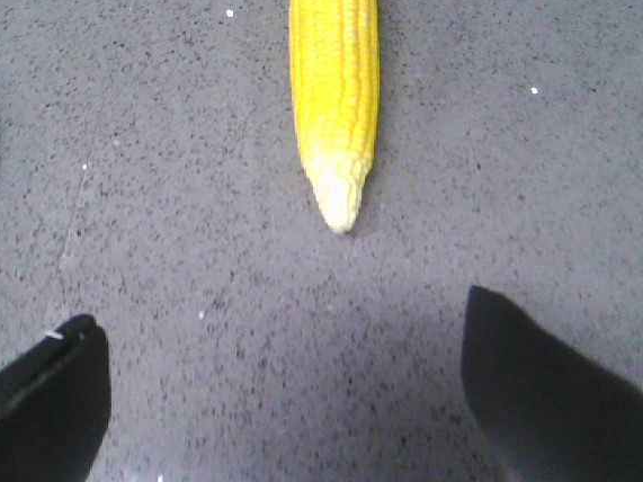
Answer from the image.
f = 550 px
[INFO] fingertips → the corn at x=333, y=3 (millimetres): 225
